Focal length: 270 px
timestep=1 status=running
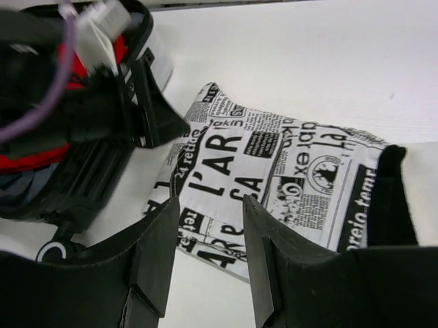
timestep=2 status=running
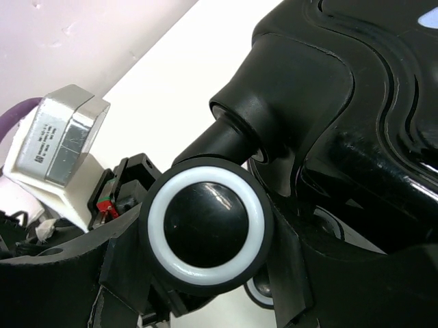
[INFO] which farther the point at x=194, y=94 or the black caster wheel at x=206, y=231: point at x=194, y=94
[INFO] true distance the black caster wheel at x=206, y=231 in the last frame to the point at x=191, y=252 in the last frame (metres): 0.009
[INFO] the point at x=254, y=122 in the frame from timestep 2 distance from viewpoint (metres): 0.119
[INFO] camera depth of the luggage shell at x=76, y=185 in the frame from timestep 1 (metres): 0.379
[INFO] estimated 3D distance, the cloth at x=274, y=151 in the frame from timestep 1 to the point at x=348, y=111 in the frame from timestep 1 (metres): 0.127
